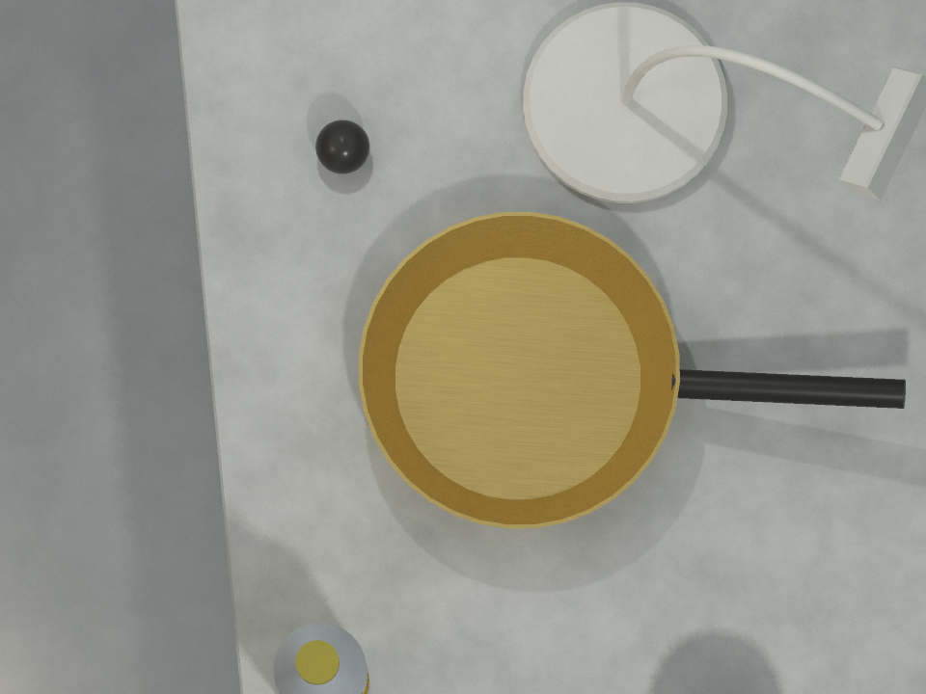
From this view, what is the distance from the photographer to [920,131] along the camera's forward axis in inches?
110.70

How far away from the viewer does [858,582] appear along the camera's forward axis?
9.030 feet

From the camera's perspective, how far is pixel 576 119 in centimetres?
279.3

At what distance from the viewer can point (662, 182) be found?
278.5 cm

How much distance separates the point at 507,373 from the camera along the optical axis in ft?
9.097

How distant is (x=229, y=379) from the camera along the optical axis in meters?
2.774

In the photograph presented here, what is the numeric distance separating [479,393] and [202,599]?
3.006 ft

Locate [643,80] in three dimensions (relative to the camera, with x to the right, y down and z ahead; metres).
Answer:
(0.138, -0.203, 2.798)

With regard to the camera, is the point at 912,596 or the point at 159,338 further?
the point at 159,338

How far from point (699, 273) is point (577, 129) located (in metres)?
0.144

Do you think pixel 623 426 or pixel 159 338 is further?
pixel 159 338

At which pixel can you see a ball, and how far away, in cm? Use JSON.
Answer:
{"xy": [342, 146], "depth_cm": 276.4}

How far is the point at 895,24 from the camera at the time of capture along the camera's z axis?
2.826 meters

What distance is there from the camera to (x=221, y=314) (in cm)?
278.3

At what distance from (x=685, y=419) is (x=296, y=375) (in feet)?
0.970

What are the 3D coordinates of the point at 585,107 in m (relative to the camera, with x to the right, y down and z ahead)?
(0.093, -0.183, 2.794)

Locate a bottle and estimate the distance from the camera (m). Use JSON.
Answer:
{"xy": [320, 662], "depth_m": 2.534}

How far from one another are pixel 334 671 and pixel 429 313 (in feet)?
1.170
